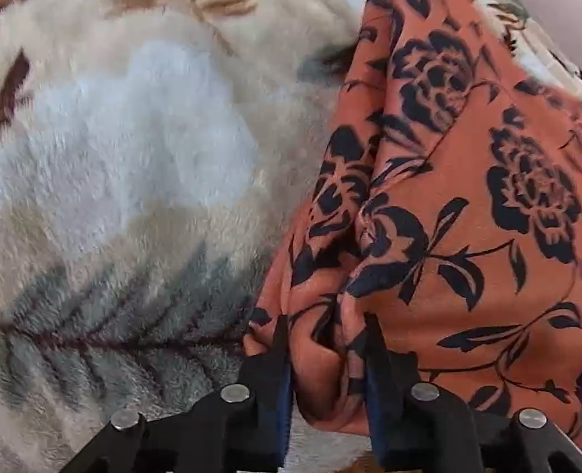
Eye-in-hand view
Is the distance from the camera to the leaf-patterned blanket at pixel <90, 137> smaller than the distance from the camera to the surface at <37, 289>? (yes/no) No.
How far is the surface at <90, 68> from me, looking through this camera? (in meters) I'd estimate 0.135 m.
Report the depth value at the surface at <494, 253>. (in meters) Its depth is about 0.125 m.
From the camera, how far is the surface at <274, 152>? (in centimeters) That's 15.9 cm.
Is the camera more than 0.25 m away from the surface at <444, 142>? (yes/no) No.
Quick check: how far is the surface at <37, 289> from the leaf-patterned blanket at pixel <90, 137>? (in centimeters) Approximately 6.5 cm.
